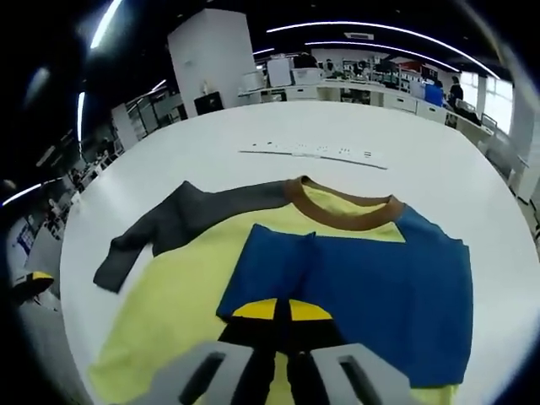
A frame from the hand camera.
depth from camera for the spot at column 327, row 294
It's 4.9 in away.
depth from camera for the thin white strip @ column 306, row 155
It's 11.8 in away.
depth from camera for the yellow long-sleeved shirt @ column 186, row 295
It's 5.5 in away.
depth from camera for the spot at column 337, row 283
It's 5.1 in away.
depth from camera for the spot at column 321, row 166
It's 10.6 in away.
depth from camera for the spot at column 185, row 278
It's 6.0 in away.
